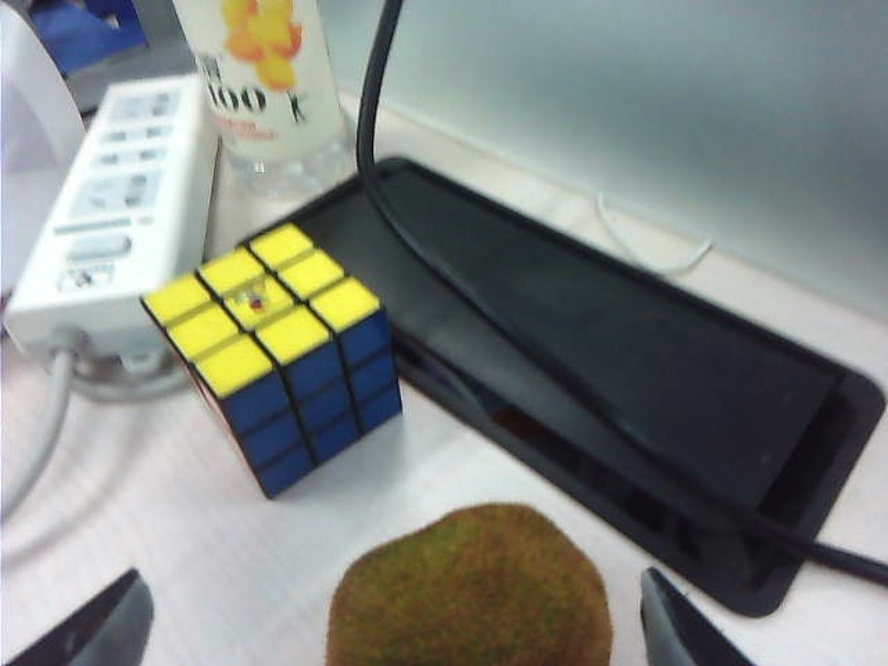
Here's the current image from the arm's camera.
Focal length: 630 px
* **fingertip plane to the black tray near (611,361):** 13.7cm
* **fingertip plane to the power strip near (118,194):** 19.3cm
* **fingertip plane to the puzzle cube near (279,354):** 8.9cm
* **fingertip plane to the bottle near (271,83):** 23.8cm
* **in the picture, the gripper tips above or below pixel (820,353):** Below
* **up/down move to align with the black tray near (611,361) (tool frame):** Down by 5.3cm
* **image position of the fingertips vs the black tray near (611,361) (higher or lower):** Lower
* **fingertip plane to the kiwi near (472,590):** 2.7cm
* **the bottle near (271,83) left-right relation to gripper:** Left
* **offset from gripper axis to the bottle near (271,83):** Left by 7.7cm / up by 2.7cm
